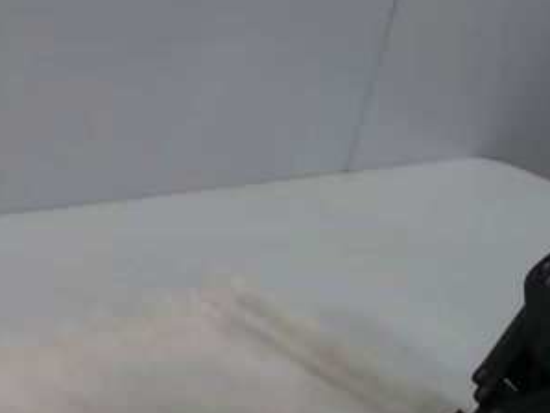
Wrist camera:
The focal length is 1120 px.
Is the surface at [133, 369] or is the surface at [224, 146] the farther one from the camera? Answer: The surface at [224, 146].
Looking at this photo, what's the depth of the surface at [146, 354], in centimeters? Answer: 39.4 centimetres.
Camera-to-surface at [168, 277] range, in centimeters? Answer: 46.6 centimetres.
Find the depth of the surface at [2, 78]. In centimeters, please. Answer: 44.2 centimetres.
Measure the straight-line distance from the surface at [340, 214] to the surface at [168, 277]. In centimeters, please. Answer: 16.9 centimetres.
